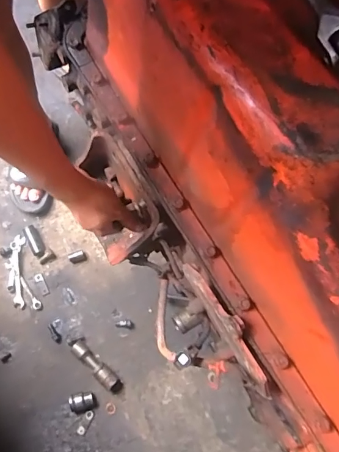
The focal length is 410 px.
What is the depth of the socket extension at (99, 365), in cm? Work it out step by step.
Edge pixels: (71, 339), (120, 391)
Real size across the view ≈ 16.7 cm
Apparent size = sqrt((120 - 71)^2 + (391 - 339)^2) = 71 px
Depth = focal length * real size / apparent size = 410 * 16.7 / 71 = 96.4 cm
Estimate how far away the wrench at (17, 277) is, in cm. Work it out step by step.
Edge pixels: (16, 236), (18, 308)
Real size across the view ≈ 18.7 cm
Apparent size = sqrt((18 - 16)^2 + (308 - 236)^2) = 72 px
Depth = focal length * real size / apparent size = 410 * 18.7 / 72 = 106.5 cm
